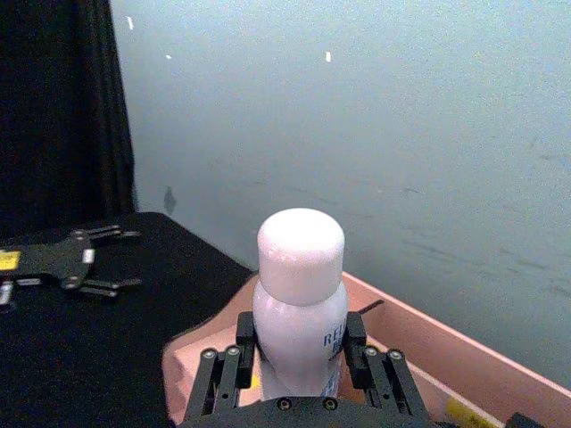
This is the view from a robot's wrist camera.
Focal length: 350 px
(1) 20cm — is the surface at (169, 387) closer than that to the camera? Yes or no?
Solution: no
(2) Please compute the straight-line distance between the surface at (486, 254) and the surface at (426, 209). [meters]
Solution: 0.074m
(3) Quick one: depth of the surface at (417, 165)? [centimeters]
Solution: 38.0cm
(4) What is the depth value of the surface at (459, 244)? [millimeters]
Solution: 364mm
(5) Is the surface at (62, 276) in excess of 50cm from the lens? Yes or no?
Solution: no
